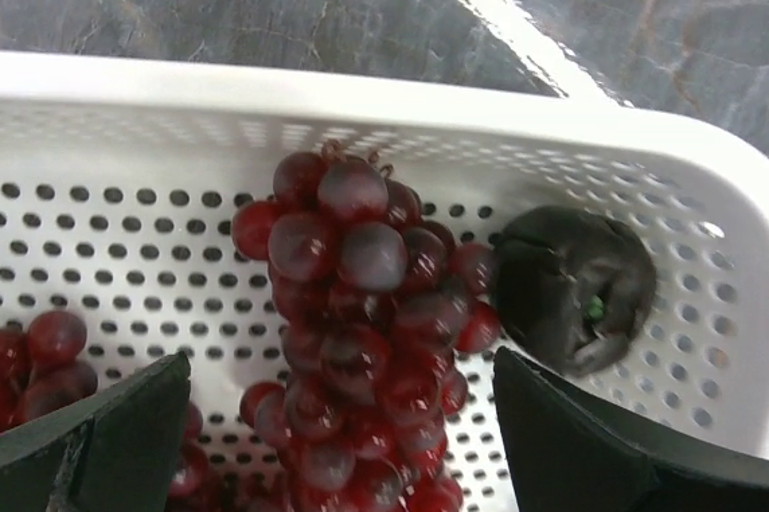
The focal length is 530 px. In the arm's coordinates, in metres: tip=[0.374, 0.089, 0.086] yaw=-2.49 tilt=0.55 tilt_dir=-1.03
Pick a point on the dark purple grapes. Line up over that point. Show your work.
Dark purple grapes: pixel (352, 311)
Spot straight below the gripper: (340, 360)
Error right in the picture ≈ 0.005 m
Error up in the picture ≈ 0.011 m
Picture right, in the arm's axes = (cos(yaw), sin(yaw)) = (cos(-2.49), sin(-2.49)) = (-0.795, -0.606)
Picture up, in the arm's axes = (-sin(yaw), cos(yaw)) = (0.606, -0.795)
Move = error right × picture right + error up × picture up = 0.005 × (-0.795, -0.606) + 0.011 × (0.606, -0.795) = (0.003, -0.012) m
Goal = tip + move = (0.374, 0.089) + (0.003, -0.012) = (0.377, 0.077) m
Distance to move = √(0.003² + (-0.012)²) = 0.012 m
Lined up already (within 0.02 m)? 0.012 < 0.02, so yes
